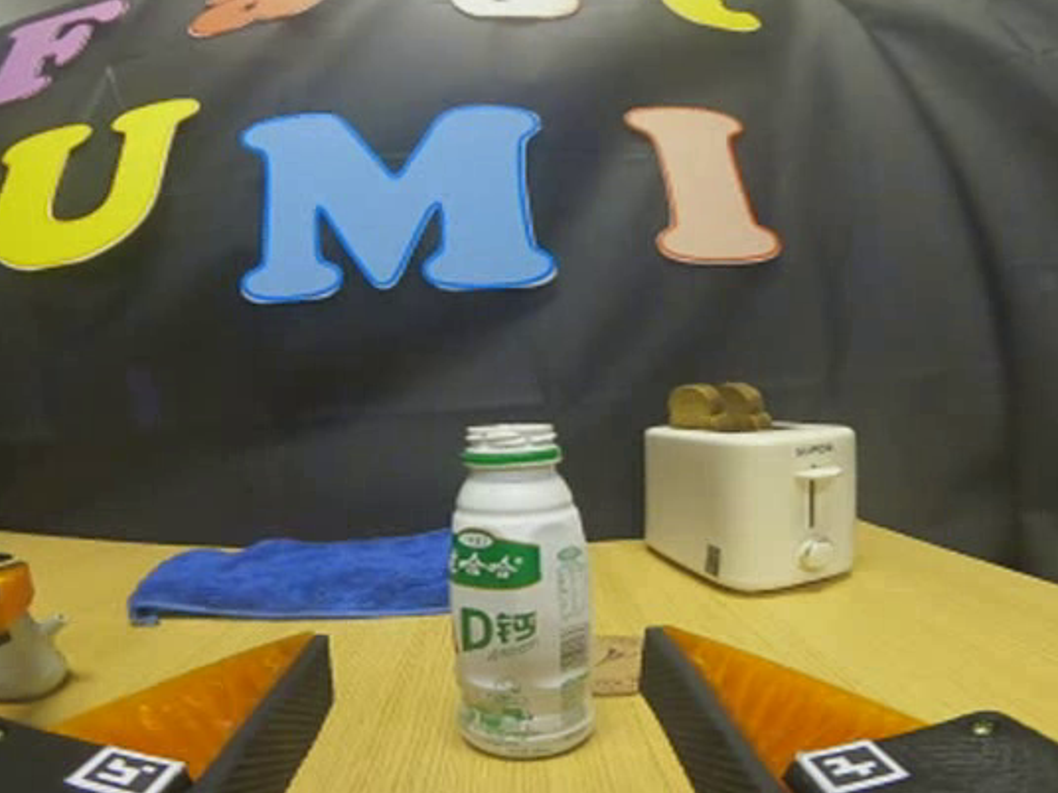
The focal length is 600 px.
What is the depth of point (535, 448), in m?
0.238
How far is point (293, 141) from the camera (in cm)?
60.8
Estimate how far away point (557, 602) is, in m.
0.233
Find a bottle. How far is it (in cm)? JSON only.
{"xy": [520, 592], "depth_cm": 23.1}
